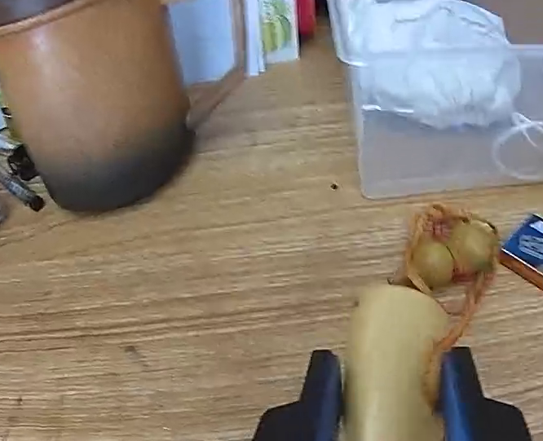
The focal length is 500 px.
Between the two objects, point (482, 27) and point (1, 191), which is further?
point (1, 191)

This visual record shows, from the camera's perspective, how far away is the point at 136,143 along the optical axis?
0.22 meters

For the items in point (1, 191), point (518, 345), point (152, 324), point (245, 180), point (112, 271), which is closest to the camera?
point (518, 345)

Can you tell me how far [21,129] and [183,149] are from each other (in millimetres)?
81

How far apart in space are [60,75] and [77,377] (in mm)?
115

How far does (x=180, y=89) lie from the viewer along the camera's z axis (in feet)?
0.76

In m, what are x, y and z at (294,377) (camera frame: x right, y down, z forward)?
(0.007, 0.053, 0.163)

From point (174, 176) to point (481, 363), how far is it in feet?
0.55

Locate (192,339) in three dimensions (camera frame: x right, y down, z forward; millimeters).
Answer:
(-30, 43, 181)

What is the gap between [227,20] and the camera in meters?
0.29

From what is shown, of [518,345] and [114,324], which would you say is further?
[114,324]

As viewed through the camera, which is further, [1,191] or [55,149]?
[1,191]

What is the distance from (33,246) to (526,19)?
33.8 cm

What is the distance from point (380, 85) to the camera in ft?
0.57

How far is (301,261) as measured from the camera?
19.9 cm

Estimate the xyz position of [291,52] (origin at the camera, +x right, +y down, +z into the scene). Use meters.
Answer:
(0.010, -0.110, 0.317)

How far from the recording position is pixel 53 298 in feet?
0.68

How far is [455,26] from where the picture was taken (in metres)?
0.23

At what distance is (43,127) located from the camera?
19.9 centimetres

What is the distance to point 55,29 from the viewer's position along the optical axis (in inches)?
6.66

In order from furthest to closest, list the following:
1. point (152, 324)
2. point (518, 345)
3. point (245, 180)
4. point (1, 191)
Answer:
point (1, 191) → point (245, 180) → point (152, 324) → point (518, 345)

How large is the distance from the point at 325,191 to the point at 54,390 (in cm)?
14.5

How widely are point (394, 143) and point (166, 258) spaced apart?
0.349 ft
